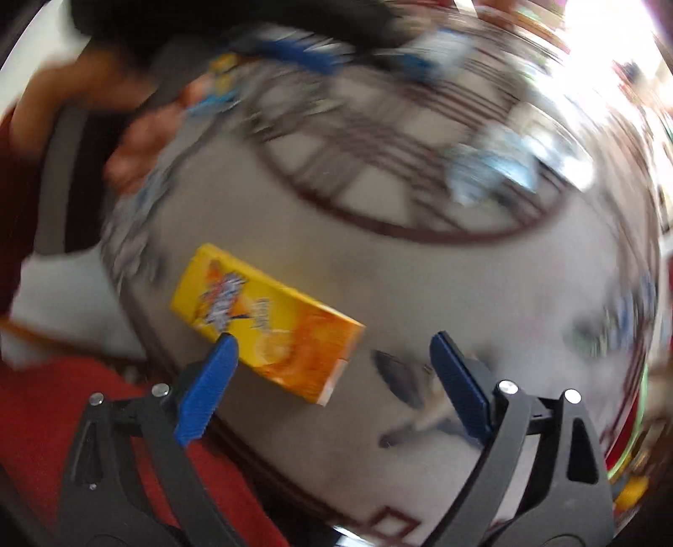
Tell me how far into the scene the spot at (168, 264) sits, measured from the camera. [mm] Looks like 221 mm.
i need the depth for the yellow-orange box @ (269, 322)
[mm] Its depth is about 154 mm.
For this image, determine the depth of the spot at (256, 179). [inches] Maybe 9.2 in.
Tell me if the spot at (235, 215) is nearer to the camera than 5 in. nope
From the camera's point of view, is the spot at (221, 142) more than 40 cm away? nope
